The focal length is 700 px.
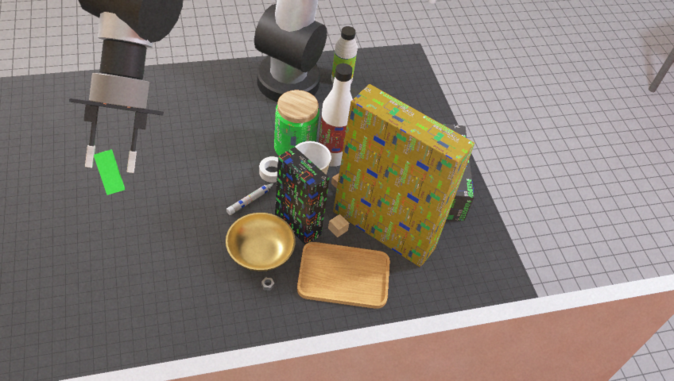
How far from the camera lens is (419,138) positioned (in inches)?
41.83

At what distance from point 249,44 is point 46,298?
5.556 ft

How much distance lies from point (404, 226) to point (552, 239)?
46.10 inches

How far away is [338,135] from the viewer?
132.6cm

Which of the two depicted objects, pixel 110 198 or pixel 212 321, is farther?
pixel 110 198

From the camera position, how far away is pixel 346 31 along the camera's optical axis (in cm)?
145.1

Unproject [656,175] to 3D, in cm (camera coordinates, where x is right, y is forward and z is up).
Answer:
(111.9, 245.7, 5.2)

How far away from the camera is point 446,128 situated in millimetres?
1082

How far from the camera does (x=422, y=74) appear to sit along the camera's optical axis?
5.234 ft

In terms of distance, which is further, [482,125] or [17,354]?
[482,125]

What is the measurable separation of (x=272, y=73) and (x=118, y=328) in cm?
62.8

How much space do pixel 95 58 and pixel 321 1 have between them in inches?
36.68

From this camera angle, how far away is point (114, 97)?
101.0cm

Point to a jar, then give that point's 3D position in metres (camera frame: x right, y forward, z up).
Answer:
[295,120], at (-0.077, 1.299, 0.130)

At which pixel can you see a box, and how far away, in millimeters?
[300,194], 1185 millimeters

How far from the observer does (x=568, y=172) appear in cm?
242.5

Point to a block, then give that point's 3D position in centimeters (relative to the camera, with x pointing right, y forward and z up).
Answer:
(109,171), at (-34.2, 105.1, 2.8)

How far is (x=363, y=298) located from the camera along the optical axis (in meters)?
1.213

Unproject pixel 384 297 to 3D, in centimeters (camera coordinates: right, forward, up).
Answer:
(8.2, 121.8, -18.6)

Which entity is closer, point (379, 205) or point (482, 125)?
point (379, 205)

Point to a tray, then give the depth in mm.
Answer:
(344, 275), 1238 mm
